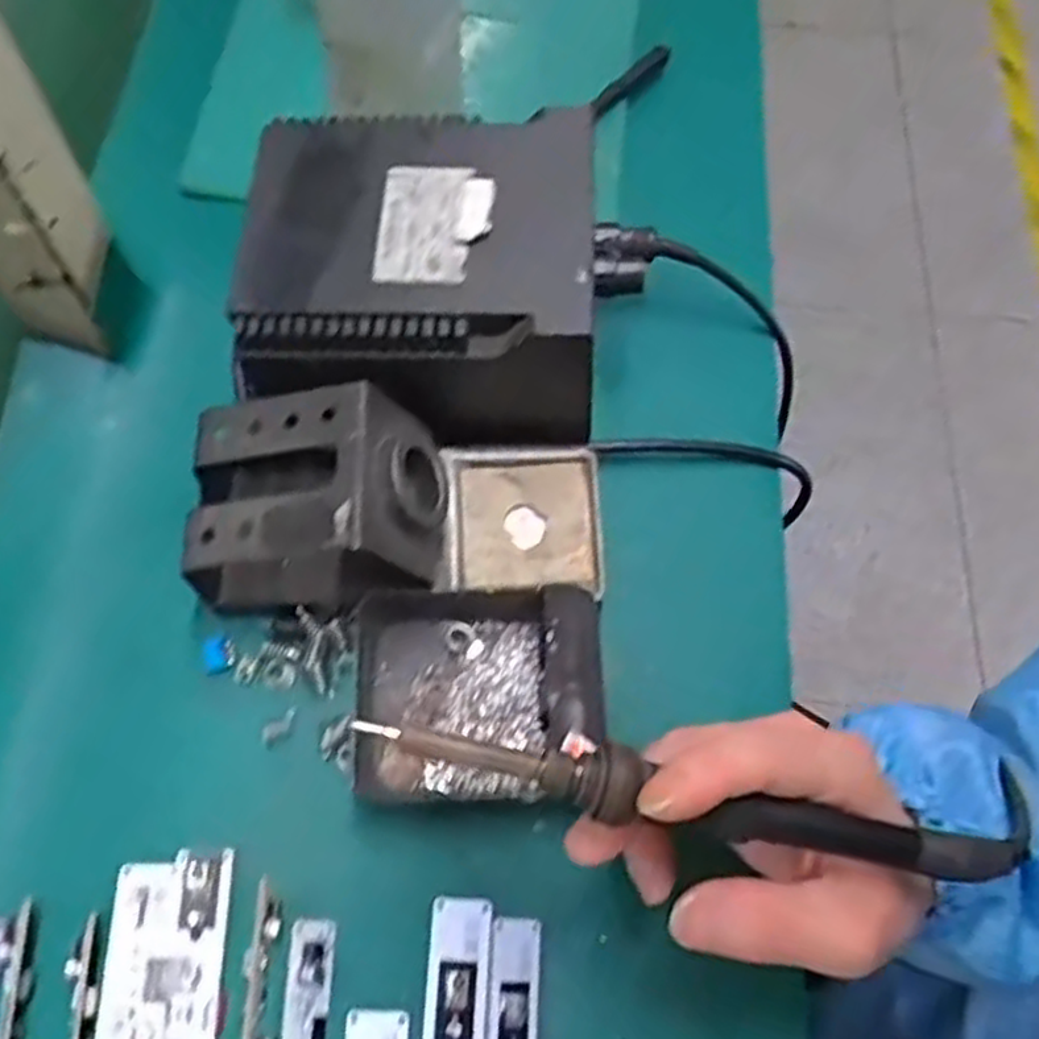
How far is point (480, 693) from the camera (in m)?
0.33
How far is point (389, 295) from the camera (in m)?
0.34
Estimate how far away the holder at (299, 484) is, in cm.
35.1
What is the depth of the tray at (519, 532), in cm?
38.2
